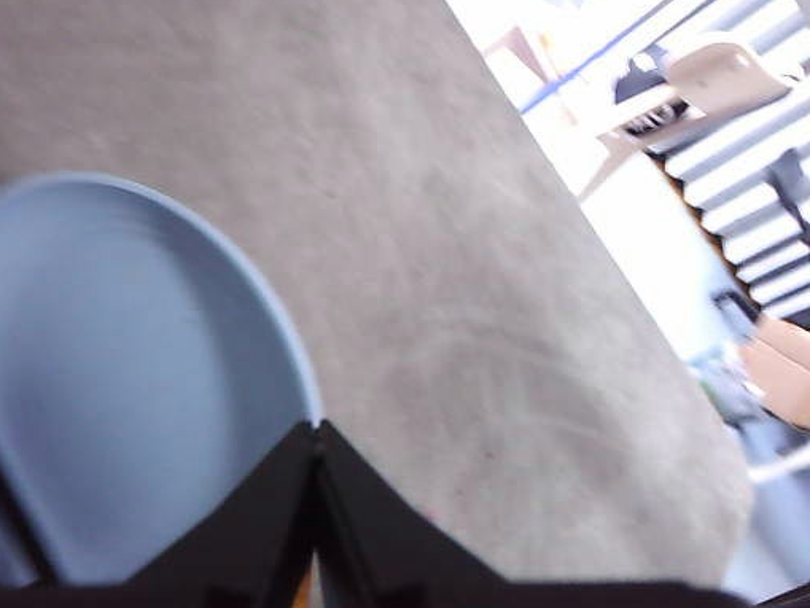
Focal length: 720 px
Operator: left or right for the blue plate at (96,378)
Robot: Left.
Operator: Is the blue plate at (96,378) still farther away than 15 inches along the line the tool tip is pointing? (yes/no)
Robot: No.
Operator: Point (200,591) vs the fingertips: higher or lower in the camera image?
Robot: Lower.
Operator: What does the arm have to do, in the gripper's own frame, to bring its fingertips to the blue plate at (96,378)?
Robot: 3.7 inches left, 2.7 inches down, 6.8 inches forward.
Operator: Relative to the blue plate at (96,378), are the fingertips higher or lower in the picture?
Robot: Lower.
